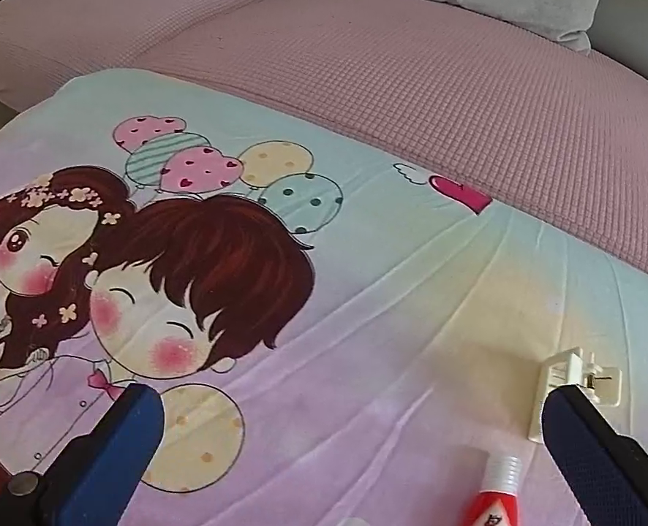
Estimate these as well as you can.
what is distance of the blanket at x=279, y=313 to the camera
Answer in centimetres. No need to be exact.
26 centimetres
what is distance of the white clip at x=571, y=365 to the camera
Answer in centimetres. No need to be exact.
20 centimetres
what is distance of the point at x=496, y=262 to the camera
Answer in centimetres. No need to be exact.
29 centimetres
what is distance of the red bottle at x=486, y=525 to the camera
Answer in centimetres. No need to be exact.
18 centimetres
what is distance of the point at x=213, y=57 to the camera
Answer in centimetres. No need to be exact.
49 centimetres
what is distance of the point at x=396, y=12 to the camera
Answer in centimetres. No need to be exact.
58 centimetres
